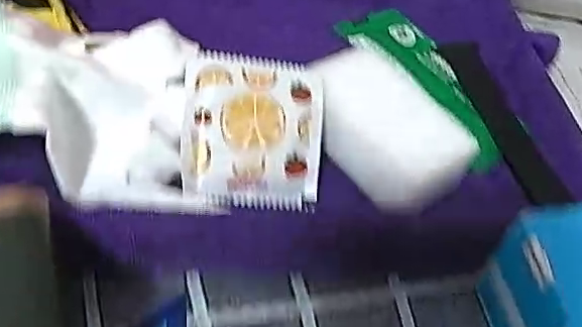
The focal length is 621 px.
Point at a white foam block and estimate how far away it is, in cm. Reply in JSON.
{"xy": [402, 123], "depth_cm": 27.7}
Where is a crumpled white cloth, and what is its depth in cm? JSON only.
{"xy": [114, 104], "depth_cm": 25.7}
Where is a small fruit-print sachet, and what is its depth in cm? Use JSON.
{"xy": [250, 129], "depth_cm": 26.5}
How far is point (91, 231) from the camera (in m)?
0.22
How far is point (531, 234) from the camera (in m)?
0.23
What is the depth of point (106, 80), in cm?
25.6
